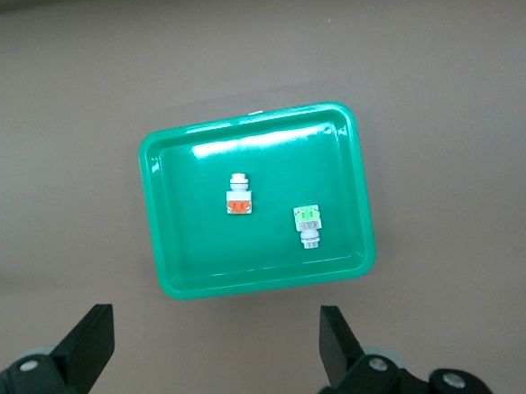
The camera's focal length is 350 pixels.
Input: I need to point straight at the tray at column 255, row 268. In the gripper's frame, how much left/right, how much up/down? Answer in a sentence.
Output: Shift 3.4 cm to the right and 10.8 cm down.
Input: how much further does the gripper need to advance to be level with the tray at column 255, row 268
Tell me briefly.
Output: 37.9 cm forward.
